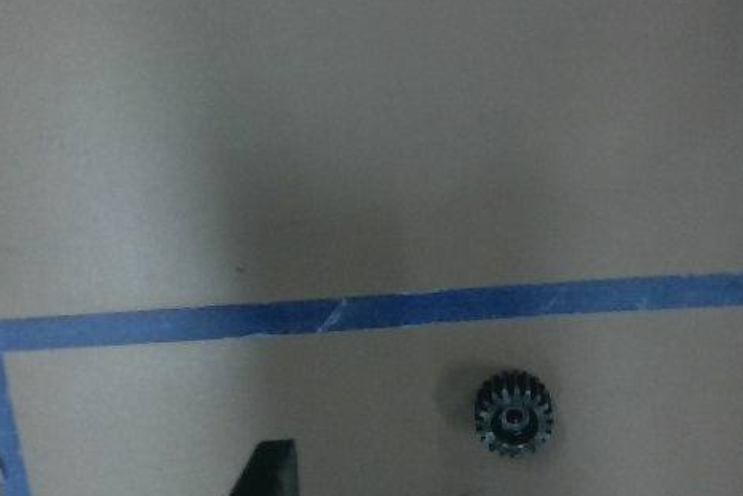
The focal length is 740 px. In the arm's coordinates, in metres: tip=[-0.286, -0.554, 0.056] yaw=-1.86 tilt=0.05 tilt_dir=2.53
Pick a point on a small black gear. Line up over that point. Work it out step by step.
Small black gear: pixel (512, 404)
Spot straight below the gripper: (508, 359)
Error right in the image ≈ 0.002 m
Error up in the image ≈ -0.012 m
Image right, in the arm's axes = (cos(yaw), sin(yaw)) = (cos(-1.86), sin(-1.86)) = (-0.285, -0.958)
Image up, in the arm's axes = (-sin(yaw), cos(yaw)) = (0.958, -0.285)
Move = error right × image right + error up × image up = 0.002 × (-0.285, -0.958) + (-0.012) × (0.958, -0.285) = (-0.012, 0.002) m
New position = tip + move = (-0.286, -0.554) + (-0.012, 0.002) = (-0.298, -0.552) m
Length of the move = √((-0.012)² + 0.002²) = 0.012 m
Lined up before moving (within 0.02 m)? 0.012 < 0.02, so yes
